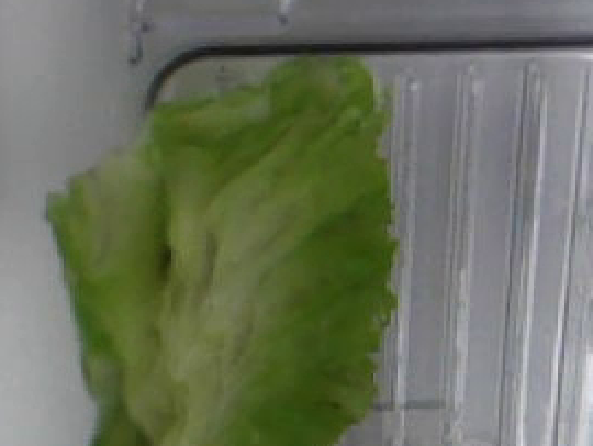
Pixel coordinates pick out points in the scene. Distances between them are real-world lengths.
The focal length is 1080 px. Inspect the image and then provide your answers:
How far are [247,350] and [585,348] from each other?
70 millimetres

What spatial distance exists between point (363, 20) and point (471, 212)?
0.132ft

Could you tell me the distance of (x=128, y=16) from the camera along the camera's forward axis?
0.183 meters

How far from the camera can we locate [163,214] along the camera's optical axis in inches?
4.87

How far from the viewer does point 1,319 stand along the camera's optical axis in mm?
190

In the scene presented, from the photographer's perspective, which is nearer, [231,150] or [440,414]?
[231,150]

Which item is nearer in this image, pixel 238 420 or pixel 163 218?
pixel 163 218

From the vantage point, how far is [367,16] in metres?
0.192

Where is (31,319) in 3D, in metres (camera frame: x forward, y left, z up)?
(0.191, 0.048, -0.017)

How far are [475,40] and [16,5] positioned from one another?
8.0 cm

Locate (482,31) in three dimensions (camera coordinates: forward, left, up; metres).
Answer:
(0.197, -0.032, 0.033)

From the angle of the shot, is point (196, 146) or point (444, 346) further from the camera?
point (444, 346)

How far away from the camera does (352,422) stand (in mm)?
206

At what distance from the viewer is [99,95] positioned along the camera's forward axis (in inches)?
7.28

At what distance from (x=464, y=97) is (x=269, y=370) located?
2.33 inches

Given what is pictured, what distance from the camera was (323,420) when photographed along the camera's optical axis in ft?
0.665

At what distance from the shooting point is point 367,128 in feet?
0.584

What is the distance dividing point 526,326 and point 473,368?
0.041 feet

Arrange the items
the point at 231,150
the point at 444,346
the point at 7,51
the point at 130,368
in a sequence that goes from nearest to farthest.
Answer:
the point at 130,368, the point at 231,150, the point at 7,51, the point at 444,346

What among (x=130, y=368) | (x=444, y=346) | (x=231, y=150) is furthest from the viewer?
(x=444, y=346)

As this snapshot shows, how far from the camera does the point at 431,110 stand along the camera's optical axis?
19.8 cm

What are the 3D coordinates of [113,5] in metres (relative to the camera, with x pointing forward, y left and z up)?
(0.182, 0.031, 0.037)

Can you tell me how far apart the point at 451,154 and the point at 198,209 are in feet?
0.240
